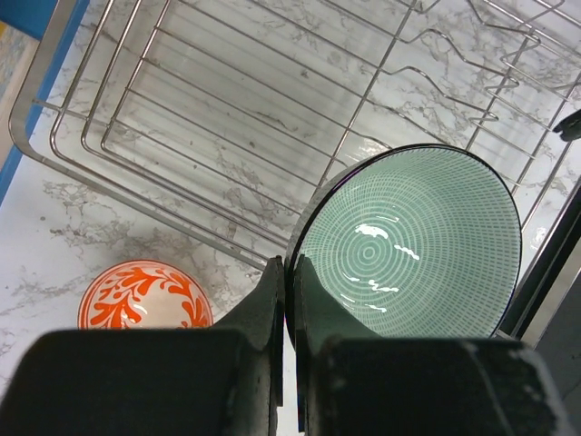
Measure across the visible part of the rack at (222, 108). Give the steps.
Real span ≈ 46.8 cm
Edges: (13, 134), (554, 134)
Span in the image = 554 − 13 = 541 px
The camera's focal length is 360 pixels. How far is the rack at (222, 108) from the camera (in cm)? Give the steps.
Distance from the camera = focal length × real span ÷ span in the image = 360 × 46.8 ÷ 541 = 31.1 cm
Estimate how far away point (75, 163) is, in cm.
34.3
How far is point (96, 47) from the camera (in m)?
0.332
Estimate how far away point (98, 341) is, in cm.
3.5
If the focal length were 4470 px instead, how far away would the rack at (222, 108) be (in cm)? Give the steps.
Distance from the camera = focal length × real span ÷ span in the image = 4470 × 46.8 ÷ 541 = 386.7 cm
